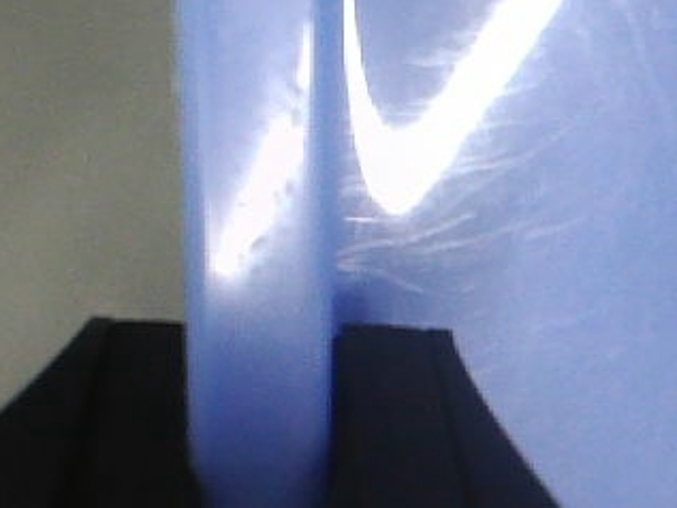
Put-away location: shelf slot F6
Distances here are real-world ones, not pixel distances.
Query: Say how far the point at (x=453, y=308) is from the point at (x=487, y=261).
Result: They're about 0.9 cm apart.
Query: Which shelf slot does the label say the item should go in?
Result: The label says it should go in shelf slot F6.
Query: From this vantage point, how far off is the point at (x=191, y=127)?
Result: 9.6 cm from the camera.
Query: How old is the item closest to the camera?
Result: Can't tell from the photo
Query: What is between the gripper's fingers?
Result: The edge of a shiny blue object
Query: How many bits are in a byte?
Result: Eight
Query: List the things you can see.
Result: Shiny blue object, two black gripper fingers, plain greyish-brown background
